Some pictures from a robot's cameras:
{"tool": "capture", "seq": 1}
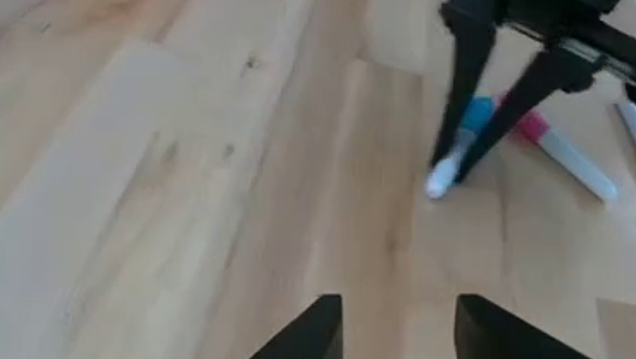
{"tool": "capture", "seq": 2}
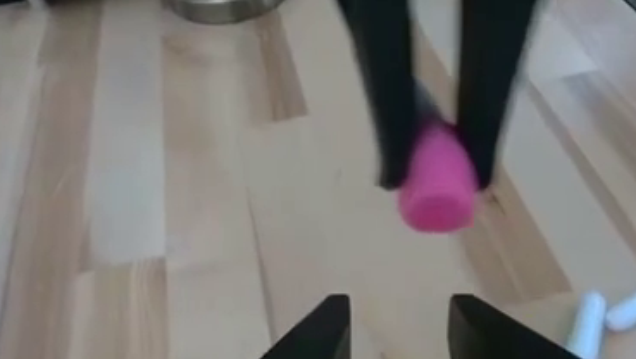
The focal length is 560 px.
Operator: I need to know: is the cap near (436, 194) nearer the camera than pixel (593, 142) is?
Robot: yes
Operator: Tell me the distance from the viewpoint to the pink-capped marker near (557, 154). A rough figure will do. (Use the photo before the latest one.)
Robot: 303 millimeters
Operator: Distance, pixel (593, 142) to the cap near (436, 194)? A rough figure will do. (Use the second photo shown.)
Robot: 234 millimeters
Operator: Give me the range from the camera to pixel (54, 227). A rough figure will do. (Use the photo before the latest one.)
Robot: 237 millimeters
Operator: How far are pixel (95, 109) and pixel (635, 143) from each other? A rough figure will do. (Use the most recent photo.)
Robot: 320 millimeters
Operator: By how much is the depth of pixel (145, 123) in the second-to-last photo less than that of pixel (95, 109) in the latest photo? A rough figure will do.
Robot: 79 millimeters
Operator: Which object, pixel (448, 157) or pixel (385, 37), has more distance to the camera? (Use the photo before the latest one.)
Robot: pixel (385, 37)
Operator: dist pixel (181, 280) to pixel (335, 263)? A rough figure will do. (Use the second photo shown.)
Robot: 73 millimeters
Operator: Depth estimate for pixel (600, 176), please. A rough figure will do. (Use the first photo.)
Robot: 289 millimeters
